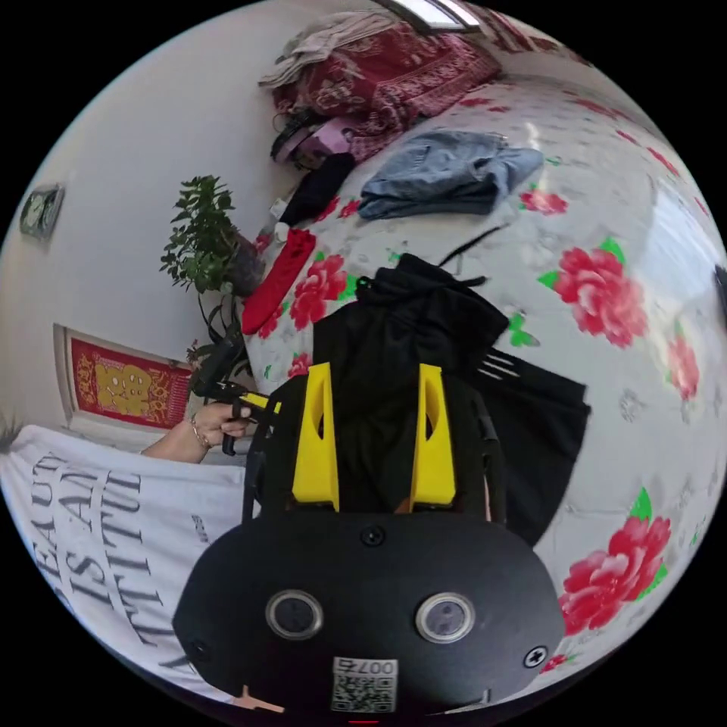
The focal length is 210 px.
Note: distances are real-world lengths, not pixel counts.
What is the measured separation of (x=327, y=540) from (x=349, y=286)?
0.425 m

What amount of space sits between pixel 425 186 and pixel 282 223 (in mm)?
671

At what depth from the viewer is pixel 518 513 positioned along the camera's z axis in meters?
0.158

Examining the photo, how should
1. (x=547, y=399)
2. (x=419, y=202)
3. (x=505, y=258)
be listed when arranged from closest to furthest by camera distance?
1. (x=547, y=399)
2. (x=505, y=258)
3. (x=419, y=202)

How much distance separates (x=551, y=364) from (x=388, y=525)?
252 millimetres

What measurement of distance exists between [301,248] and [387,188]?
29.5 centimetres

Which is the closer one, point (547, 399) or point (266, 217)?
point (547, 399)

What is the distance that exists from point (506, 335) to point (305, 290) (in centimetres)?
45.9

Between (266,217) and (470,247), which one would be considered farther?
(266,217)

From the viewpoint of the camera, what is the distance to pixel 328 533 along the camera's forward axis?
1.74 inches

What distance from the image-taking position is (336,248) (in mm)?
478

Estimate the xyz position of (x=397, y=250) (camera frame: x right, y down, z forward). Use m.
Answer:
(0.066, -0.223, 0.358)

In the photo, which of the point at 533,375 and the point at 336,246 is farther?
the point at 336,246

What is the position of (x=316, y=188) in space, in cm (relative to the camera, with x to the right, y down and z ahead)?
(-15.5, -61.8, 55.8)

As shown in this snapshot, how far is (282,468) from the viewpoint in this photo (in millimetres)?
67

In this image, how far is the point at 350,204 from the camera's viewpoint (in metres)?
0.506

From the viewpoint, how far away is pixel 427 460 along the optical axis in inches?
2.66

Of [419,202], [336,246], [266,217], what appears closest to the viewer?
[419,202]

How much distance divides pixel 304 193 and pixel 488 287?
71.2cm

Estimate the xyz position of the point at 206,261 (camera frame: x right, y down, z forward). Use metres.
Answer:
(-0.453, -0.317, 0.476)

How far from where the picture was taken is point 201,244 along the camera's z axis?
52.4cm

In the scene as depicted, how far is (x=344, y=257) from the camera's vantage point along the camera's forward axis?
44.9cm

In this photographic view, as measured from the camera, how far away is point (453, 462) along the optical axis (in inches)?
2.61
